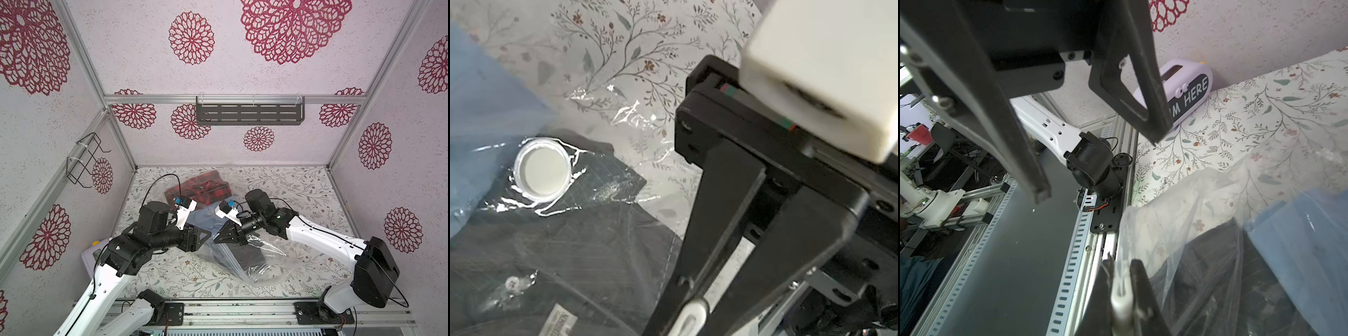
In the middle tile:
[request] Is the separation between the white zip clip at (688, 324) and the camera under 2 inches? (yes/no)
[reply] no
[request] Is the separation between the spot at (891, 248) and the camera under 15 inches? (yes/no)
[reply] yes
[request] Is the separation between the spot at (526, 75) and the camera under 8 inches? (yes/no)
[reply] no
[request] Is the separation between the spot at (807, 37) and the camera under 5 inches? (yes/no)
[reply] yes
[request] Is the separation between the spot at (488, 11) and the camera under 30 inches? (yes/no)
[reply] yes
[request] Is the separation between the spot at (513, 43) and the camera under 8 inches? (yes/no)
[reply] no
